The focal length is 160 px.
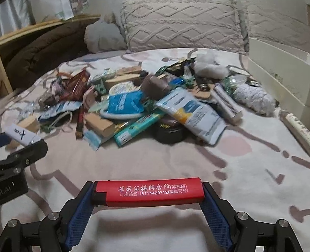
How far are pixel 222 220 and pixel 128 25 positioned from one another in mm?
927

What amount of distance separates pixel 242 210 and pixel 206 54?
305mm

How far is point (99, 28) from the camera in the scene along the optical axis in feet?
2.625

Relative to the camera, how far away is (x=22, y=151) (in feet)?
0.341

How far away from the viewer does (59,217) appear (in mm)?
58

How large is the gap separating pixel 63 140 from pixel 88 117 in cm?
5.6

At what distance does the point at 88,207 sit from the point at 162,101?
158 mm

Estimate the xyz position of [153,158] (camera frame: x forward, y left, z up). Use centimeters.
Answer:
(17.2, 0.1, -3.6)

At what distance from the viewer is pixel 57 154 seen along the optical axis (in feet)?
0.628

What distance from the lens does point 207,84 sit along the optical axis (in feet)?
0.978

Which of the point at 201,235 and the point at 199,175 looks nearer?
the point at 201,235

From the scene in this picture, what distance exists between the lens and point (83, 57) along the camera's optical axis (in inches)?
33.85

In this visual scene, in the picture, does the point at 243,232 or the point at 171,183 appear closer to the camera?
the point at 243,232

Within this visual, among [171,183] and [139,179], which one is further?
[139,179]

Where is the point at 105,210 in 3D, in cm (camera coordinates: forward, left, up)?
(11.9, 4.4, -7.3)

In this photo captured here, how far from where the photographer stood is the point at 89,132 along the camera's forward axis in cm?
22.4

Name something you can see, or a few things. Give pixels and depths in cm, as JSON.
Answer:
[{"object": "red lighter", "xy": [152, 192], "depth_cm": 9.2}, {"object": "white lighter", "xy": [21, 134], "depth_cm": 13.6}]

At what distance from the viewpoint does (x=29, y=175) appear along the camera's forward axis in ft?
0.522
